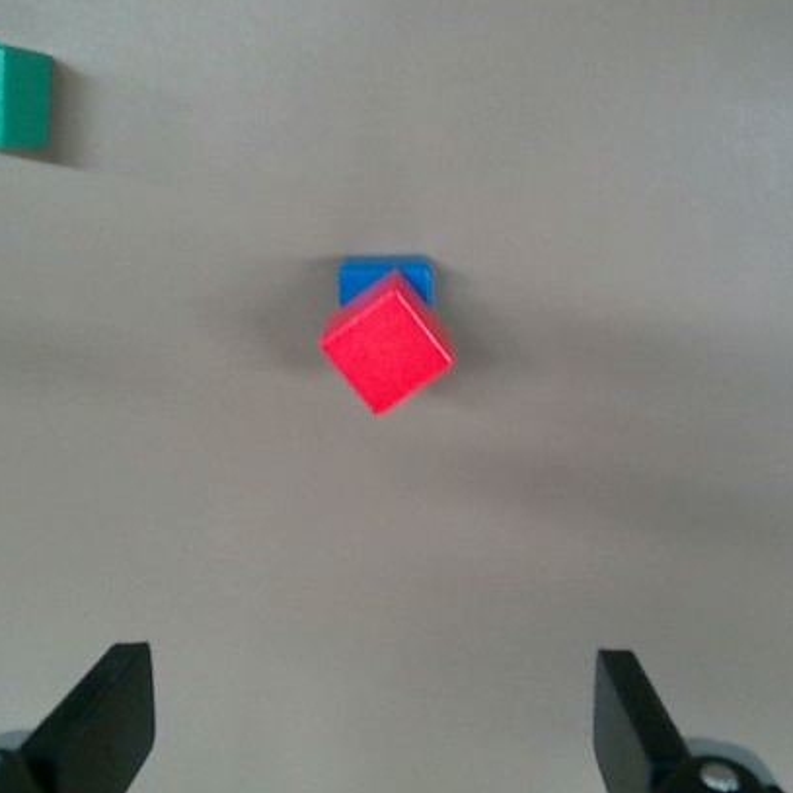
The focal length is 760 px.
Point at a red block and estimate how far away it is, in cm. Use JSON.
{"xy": [384, 339], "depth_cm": 36.5}
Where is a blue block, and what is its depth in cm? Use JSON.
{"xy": [359, 273], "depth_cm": 40.3}
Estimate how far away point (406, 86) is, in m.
0.42
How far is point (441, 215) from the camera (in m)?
0.44
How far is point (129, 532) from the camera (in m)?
0.50
